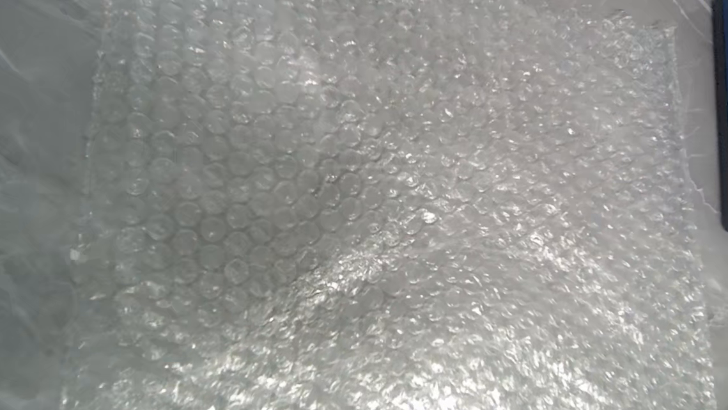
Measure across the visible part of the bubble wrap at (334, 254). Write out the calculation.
Physical span ≈ 29.9 cm
Opposite edges: (73, 255), (693, 254)
Span in pixels = sqrt((693 - 73)^2 + (255 - 254)^2) = 620 px
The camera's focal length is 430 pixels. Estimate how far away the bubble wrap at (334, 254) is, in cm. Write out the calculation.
Depth = focal length * physical span / span in pixels = 430 * 29.9 / 620 = 20.7 cm
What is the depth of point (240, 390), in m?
0.166
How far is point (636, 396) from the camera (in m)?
0.218
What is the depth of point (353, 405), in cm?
17.7
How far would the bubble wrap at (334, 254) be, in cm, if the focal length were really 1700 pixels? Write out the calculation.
Depth = focal length * physical span / span in pixels = 1700 * 29.9 / 620 = 82.0 cm
